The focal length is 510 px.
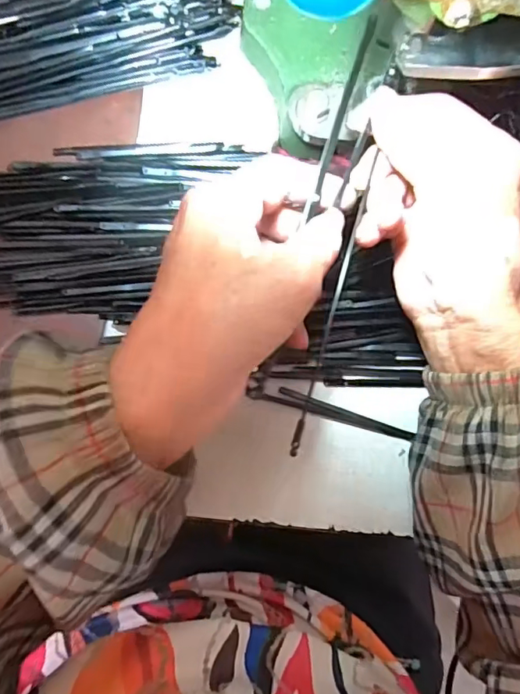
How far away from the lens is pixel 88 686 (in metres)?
0.254

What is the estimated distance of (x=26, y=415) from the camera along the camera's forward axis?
16.0cm

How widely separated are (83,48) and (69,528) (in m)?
0.267

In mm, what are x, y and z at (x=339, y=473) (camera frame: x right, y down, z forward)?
(45, 72, 289)

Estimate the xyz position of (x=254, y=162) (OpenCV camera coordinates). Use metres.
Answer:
(-0.002, -0.082, 0.225)

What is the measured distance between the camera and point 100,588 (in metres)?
0.184

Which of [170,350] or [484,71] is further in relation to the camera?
[484,71]

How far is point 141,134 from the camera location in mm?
308

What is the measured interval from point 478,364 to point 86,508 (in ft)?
0.576

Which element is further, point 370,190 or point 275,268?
point 370,190

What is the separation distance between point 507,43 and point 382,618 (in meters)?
0.410

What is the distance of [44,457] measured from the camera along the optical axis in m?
0.161

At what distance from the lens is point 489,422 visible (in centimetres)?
22.7

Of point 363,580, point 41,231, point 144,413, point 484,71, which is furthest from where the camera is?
point 363,580

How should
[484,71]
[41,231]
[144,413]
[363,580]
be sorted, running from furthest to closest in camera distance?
[363,580] > [41,231] > [484,71] > [144,413]

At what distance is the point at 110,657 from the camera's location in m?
0.271

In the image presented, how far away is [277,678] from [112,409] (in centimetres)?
21.2

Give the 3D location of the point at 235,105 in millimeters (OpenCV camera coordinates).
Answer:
(-15, -151, 319)

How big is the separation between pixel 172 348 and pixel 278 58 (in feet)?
0.723

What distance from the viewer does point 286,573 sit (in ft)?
1.501

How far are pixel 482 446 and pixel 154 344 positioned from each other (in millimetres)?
154

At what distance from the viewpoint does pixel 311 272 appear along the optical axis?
18.6cm

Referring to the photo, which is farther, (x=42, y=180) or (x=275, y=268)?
(x=42, y=180)
